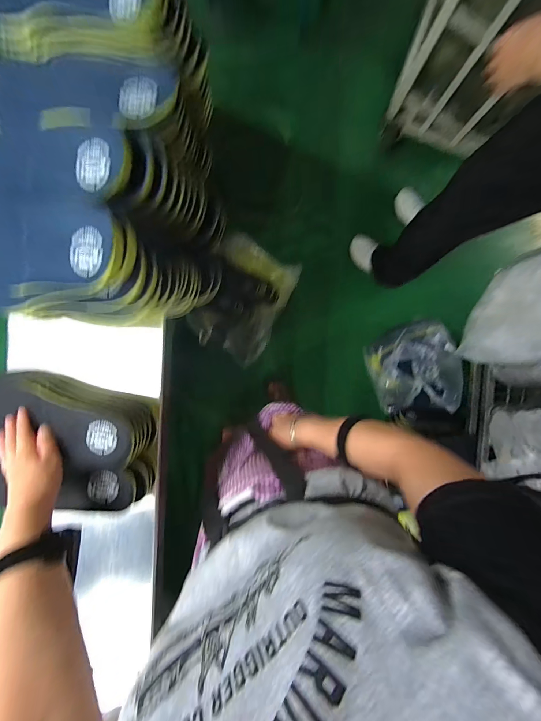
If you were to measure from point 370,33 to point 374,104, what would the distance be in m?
0.231

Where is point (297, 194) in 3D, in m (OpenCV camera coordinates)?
(0.106, -0.646, 1.131)

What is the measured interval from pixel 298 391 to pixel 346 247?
0.578 metres

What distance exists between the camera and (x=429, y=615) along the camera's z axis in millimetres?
157

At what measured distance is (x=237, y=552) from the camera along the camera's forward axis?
275 millimetres

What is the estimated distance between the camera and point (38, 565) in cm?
28.9

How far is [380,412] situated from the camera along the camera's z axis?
1.136 metres

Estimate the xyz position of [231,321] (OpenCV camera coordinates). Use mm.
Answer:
(-134, -136, 998)

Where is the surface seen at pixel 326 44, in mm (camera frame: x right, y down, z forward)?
(221, -1248, 1146)

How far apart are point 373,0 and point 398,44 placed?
184mm

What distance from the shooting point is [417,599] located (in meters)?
0.167

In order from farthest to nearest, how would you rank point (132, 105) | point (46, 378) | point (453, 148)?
point (453, 148) → point (46, 378) → point (132, 105)

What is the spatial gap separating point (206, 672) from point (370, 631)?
0.107 metres

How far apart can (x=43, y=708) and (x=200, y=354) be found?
89.7cm

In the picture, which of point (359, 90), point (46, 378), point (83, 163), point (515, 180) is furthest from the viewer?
point (359, 90)

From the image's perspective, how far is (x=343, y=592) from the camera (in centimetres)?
18.3

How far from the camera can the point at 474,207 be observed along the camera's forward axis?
70.5cm

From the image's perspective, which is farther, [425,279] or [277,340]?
[425,279]

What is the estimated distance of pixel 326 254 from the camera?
1.101 metres

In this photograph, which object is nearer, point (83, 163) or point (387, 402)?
point (83, 163)

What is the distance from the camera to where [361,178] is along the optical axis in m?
1.117

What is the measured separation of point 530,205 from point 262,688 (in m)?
0.891

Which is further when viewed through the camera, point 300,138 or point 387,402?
point 300,138
